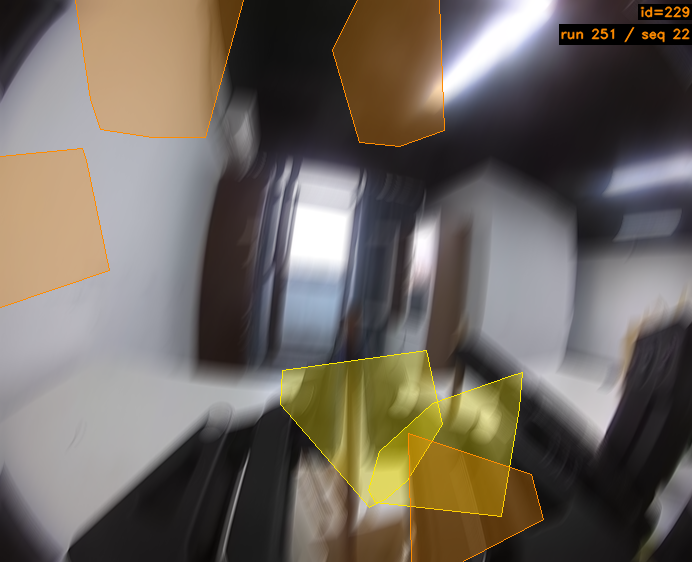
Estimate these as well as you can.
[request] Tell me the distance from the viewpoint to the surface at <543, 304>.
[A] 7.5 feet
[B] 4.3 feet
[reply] A
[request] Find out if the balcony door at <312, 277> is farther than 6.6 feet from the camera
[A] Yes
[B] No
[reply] A
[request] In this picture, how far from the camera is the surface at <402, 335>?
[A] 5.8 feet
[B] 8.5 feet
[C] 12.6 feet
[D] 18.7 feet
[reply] B
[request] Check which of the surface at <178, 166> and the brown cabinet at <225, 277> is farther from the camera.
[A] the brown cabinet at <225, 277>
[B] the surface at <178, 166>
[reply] A
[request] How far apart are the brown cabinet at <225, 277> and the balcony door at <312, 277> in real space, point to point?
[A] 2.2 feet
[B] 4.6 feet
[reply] B
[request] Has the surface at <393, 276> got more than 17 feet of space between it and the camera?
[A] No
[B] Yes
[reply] A
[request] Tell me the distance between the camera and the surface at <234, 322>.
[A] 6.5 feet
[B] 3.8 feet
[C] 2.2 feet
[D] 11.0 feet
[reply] A
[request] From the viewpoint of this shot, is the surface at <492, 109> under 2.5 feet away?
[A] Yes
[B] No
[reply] B
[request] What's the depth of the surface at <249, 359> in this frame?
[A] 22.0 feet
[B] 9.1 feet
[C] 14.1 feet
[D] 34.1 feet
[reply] B
